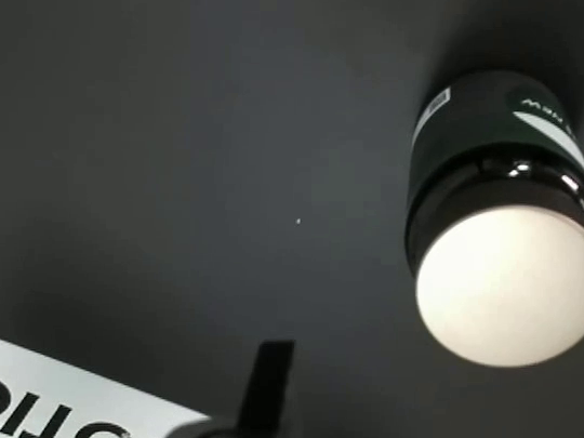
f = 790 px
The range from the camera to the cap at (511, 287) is 0.221 m.
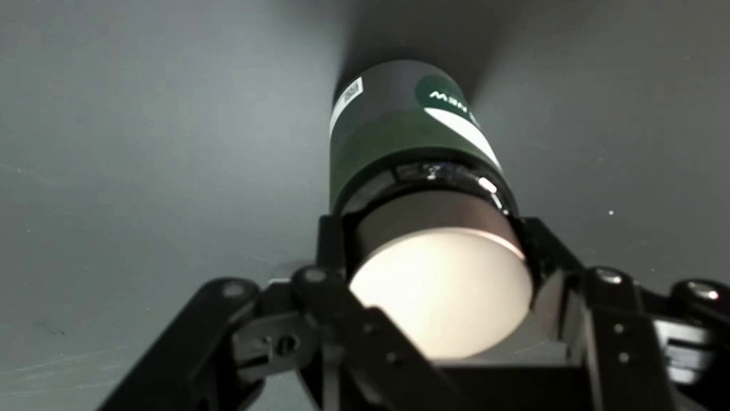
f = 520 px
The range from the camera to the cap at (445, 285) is 0.149 m.
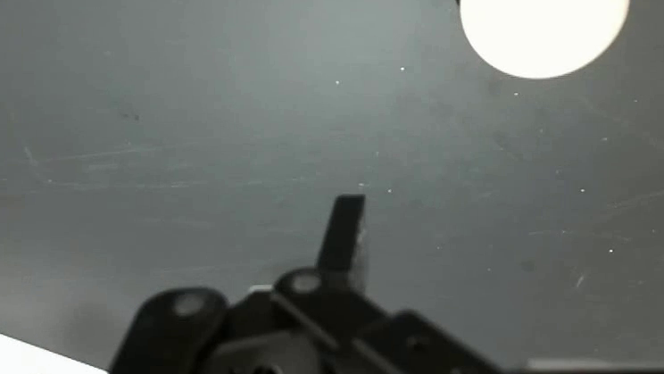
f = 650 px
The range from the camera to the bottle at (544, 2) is 0.202 m.
